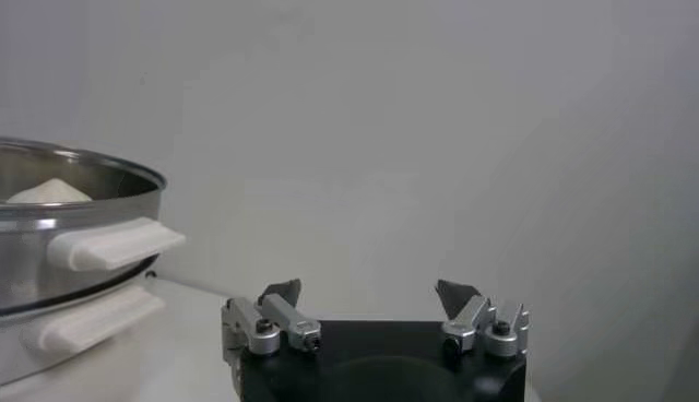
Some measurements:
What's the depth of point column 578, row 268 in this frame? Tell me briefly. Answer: Estimated at 51.5 cm.
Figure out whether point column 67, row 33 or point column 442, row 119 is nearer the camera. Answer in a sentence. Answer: It's point column 442, row 119.
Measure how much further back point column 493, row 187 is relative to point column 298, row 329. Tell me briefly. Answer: 37.1 cm, approximately.
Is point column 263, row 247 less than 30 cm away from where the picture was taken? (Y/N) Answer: N
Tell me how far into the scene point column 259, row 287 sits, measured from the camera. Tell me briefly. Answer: Looks like 60.0 cm.
